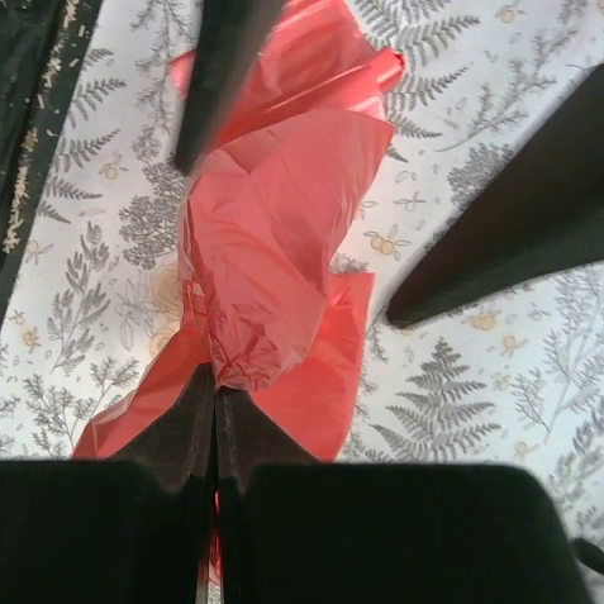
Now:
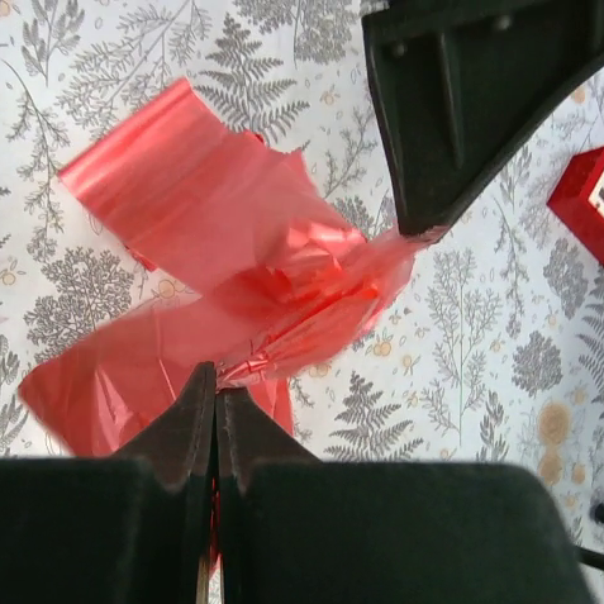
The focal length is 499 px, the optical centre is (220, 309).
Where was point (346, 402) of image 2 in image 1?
[424, 366]
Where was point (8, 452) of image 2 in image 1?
[87, 332]
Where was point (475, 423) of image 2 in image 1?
[571, 426]
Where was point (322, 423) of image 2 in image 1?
[391, 381]
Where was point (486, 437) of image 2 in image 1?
[580, 444]
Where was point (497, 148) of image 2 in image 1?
moved
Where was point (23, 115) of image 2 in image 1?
[150, 3]
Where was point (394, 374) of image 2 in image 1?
[489, 351]
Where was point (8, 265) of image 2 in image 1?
[112, 159]
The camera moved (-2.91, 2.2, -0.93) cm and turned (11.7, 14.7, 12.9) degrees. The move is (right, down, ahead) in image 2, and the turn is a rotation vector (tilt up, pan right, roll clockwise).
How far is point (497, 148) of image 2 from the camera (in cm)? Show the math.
In image 1: it moved, so can't triangulate
Depth ~ 16.6 cm
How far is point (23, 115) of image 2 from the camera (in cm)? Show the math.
In image 1: (150, 3)
Lens distortion: small
With the camera's turn undone = (150, 3) rotated by (-11.7, -14.7, -12.9) degrees = (-31, 146)
Shift in x = -31 - 23 = -54 px
Pixels from centre = -31 - 220 = -251 px
Depth = (focal length * move right - pixels from centre * move ahead) / shift = (499 * (-2.91) - (-251) * (-0.93)) / (-54) = (-1452.09 - 233.43) / (-54) = -1685.52 / (-54) = 31.2 cm
